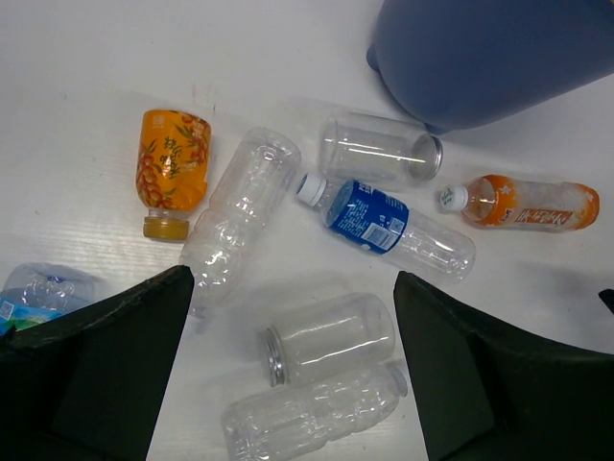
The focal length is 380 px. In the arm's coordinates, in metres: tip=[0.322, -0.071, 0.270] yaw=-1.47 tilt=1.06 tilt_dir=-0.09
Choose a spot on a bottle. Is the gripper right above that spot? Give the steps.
Bottle: pixel (493, 201)
Going straight down, the gripper lands at: (226, 284)
Gap right in the picture ≈ 0.297 m
Gap up in the picture ≈ 0.099 m
Picture right, in the arm's axes = (cos(yaw), sin(yaw)) = (cos(-1.47), sin(-1.47)) = (0.101, -0.995)
Picture up, in the arm's axes = (-sin(yaw), cos(yaw)) = (0.995, 0.101)
Move = gap right × picture right + gap up × picture up = 0.297 × (0.101, -0.995) + 0.099 × (0.995, 0.101) = (0.129, -0.286) m
New position = tip + move = (0.322, -0.071) + (0.129, -0.286) = (0.451, -0.357) m
Distance to move = √(0.129² + (-0.286)²) = 0.314 m
Lined up (within 0.02 m)? 0.314 ≥ 0.02, so no
